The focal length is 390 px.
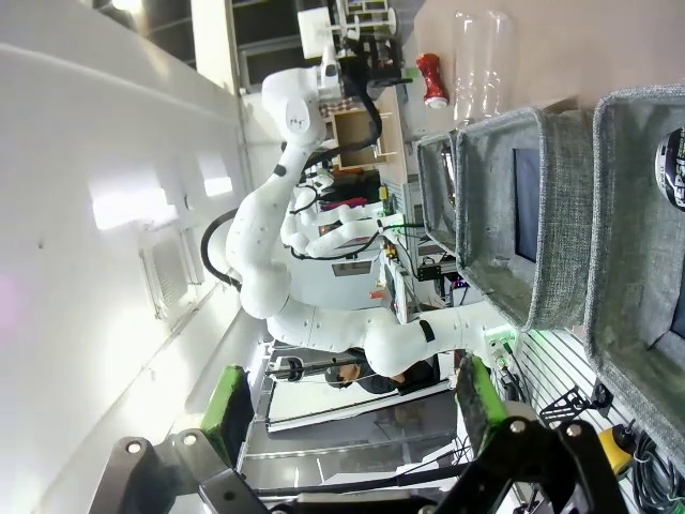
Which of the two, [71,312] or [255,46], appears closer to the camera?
[71,312]

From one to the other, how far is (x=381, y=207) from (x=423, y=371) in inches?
63.70

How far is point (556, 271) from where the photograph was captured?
1.037ft

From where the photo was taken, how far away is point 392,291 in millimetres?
2774

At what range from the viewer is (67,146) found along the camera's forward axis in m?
1.79

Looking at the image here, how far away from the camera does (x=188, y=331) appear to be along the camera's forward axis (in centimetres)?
302.3

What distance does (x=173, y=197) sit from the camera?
3102 millimetres

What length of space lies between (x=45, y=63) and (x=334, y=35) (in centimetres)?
355.8

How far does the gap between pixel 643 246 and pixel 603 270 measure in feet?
0.17

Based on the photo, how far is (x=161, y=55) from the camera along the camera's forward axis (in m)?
2.97

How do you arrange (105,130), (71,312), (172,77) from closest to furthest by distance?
(71,312) → (105,130) → (172,77)

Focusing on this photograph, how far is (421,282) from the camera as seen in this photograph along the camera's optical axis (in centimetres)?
249.3

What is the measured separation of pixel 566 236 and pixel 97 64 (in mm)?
2905

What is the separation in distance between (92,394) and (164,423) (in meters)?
0.75

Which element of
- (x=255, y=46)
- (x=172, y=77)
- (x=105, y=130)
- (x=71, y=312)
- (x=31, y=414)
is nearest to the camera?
(x=31, y=414)

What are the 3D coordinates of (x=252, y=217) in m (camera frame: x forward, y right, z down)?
(0.754, -0.179, -0.090)

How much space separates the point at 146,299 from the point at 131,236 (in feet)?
1.49

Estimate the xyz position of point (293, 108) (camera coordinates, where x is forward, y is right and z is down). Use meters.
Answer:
(0.775, -0.102, -0.328)

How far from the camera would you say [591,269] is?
0.872 ft

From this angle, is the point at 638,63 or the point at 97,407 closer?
the point at 638,63

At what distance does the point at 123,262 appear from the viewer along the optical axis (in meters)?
2.28

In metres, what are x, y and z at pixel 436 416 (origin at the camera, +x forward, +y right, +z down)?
(3.615, 0.949, 1.538)

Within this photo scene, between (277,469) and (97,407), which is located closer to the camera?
(97,407)
